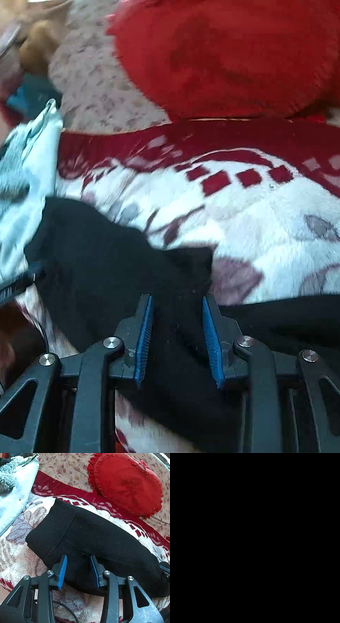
How far apart, point to point, are point <92, 546> and the red heart-shaped cushion at <128, 483>? Reply in plain English. Answer: In the real scene, point <92, 546> and the red heart-shaped cushion at <128, 483> are separated by 319 millimetres, point to point.
From where this photo was taken, how far away is point <92, 546>? Reply in plain English. Answer: Point <92, 546> lies at roughly 130 millimetres from the camera.
For this image, determine the depth of the red heart-shaped cushion at <128, 483>. Reply in plain English. Answer: Relative to the camera, the red heart-shaped cushion at <128, 483> sits at a depth of 242 millimetres.
I'm checking: point <87, 599> further than 53 millimetres from the camera? Answer: yes
Point <63, 515> is how far from the camera? Reply in plain English. Answer: In camera coordinates, point <63, 515> has a depth of 146 millimetres.
